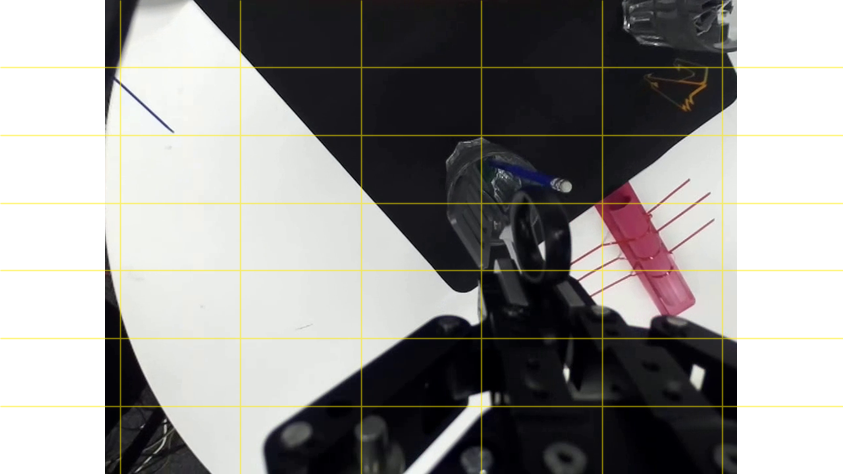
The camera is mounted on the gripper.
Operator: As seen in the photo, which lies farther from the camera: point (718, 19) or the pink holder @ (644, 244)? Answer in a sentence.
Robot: That's the pink holder @ (644, 244).
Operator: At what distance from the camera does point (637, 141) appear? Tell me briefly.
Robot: Approximately 49.3 cm.
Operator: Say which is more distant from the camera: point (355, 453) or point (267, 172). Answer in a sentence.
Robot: That would be point (267, 172).
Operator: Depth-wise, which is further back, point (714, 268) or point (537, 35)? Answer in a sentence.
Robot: Point (714, 268) sits farther back.
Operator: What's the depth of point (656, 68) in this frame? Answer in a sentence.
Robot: I'd estimate 46.6 cm.
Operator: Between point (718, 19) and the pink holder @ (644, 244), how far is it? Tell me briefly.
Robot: About 24.5 cm apart.
